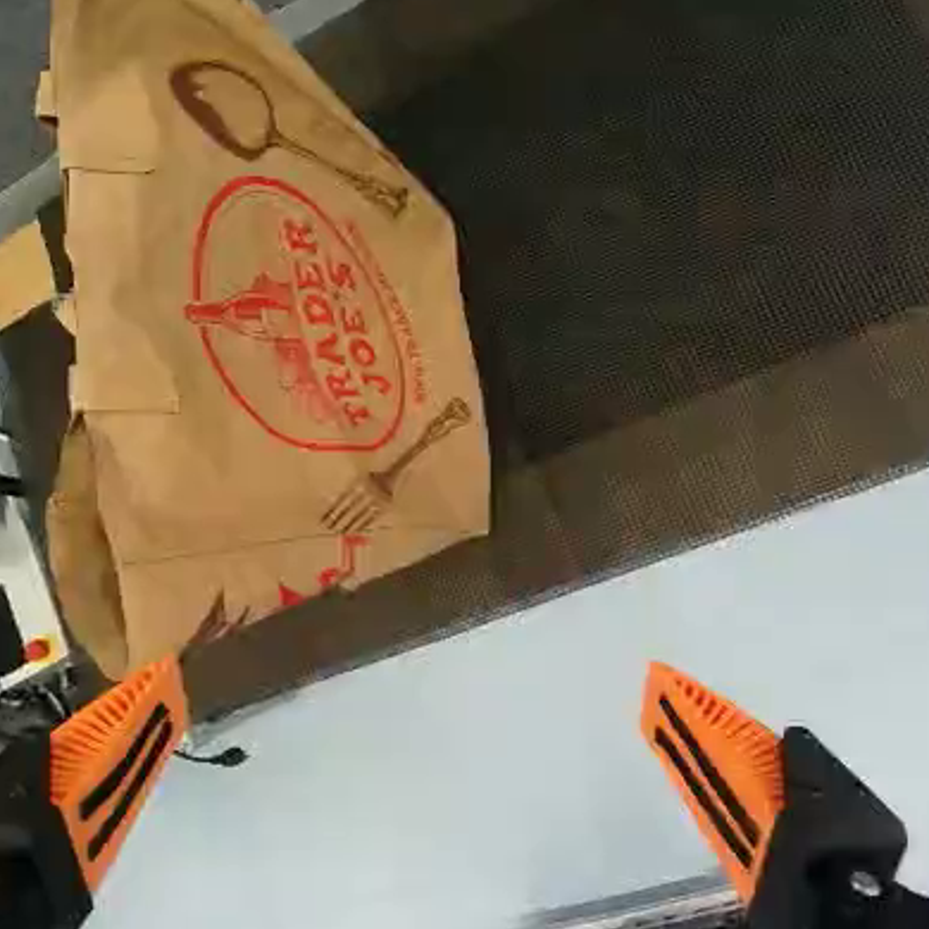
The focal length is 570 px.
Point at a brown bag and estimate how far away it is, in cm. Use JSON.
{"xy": [279, 439], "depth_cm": 34.2}
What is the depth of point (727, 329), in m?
0.478
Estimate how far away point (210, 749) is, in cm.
131.1
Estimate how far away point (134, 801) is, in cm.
14.5
